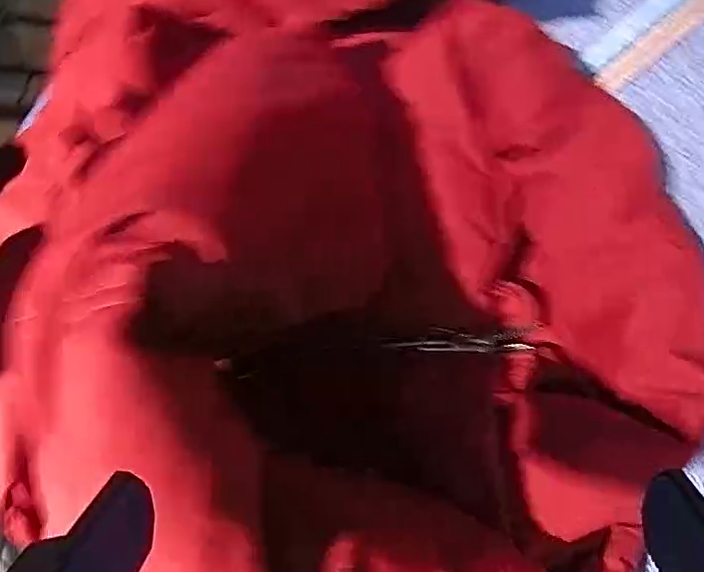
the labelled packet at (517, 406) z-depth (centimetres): Labelled packet not found
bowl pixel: Not in view
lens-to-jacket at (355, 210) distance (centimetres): 27.0
